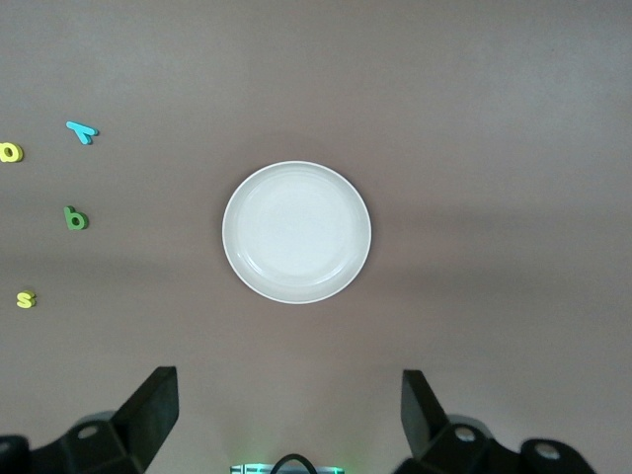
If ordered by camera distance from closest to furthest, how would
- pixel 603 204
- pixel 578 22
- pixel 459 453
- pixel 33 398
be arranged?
pixel 459 453 → pixel 578 22 → pixel 603 204 → pixel 33 398

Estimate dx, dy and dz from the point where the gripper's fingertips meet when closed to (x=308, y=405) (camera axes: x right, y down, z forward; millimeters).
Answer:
(-5, 211, 455)

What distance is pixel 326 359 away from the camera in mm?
593

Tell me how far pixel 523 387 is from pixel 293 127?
0.540m

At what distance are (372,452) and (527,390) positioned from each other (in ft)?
0.905

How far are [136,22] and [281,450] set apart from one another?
0.668 m

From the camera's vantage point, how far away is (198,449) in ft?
2.112

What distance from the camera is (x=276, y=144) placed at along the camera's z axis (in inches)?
19.61

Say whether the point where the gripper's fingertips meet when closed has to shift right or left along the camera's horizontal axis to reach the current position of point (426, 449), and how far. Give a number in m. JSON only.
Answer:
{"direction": "right", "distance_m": 0.042}

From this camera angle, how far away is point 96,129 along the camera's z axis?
48.8 centimetres

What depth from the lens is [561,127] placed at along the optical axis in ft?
1.624

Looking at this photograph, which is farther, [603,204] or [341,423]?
[341,423]

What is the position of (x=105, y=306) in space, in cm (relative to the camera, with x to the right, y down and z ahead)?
(-31.6, 10.1, 56.3)

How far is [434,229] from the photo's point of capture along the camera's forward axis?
533 mm

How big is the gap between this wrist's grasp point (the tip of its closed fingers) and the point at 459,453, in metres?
0.082

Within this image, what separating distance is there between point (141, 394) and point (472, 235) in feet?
1.628

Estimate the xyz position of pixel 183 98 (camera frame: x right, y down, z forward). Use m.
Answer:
(-0.171, -0.177, 0.479)

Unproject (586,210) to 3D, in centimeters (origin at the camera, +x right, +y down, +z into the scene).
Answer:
(37.2, -3.9, 52.7)

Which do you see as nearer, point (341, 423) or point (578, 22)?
point (578, 22)

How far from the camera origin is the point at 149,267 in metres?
0.546

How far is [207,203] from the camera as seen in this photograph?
520 mm

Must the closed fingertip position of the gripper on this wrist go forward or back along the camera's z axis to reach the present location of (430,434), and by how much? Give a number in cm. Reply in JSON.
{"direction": "back", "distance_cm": 5.0}

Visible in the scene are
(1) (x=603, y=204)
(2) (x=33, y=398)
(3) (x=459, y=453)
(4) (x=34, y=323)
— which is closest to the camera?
(3) (x=459, y=453)

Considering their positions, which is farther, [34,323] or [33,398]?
[33,398]

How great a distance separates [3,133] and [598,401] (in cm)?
96.3

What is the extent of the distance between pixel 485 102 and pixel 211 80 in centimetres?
34.7

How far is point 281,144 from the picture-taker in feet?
1.634
